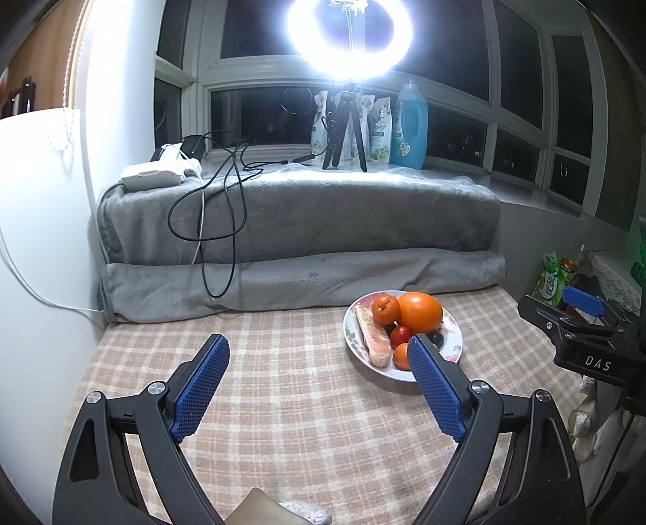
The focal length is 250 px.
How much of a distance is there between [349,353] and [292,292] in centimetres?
13.3

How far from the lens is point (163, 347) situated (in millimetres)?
312

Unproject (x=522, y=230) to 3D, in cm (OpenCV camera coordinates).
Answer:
(54.5, -9.9, 49.1)

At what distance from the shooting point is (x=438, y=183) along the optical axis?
0.425 meters

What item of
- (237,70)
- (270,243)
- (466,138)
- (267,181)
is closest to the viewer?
(267,181)

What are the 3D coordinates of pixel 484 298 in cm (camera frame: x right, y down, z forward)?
(35.1, 6.4, 43.7)

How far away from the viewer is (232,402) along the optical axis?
0.257 meters

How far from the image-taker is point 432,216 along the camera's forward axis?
0.427m

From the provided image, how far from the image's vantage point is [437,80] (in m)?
0.912

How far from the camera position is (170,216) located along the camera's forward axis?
1.146 feet

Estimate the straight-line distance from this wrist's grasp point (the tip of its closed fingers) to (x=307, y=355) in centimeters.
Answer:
21.7

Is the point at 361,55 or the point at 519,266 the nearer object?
the point at 361,55

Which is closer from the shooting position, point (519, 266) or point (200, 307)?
point (200, 307)

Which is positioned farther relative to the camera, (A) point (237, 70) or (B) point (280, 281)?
(A) point (237, 70)

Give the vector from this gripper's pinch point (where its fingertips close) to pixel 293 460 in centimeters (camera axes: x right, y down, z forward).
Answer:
(-2.5, 16.3, 6.8)

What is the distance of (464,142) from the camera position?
1123mm

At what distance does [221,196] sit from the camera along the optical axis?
13.83 inches

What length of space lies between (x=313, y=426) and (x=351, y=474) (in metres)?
0.073

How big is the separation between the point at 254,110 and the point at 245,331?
0.998 metres

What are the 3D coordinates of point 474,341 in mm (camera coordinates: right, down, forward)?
(260, 122, 342)

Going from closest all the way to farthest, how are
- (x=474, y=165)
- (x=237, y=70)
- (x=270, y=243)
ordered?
1. (x=270, y=243)
2. (x=237, y=70)
3. (x=474, y=165)

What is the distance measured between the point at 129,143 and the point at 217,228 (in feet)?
1.155

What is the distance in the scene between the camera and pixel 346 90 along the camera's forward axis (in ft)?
1.413

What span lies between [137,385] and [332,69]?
25.46 inches

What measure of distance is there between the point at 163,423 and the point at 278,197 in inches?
13.86

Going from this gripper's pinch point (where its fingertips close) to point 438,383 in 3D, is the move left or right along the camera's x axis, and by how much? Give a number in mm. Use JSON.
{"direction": "right", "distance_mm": 45}

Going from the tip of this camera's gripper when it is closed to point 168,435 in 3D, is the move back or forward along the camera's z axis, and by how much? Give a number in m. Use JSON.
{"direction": "back", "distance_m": 0.082}
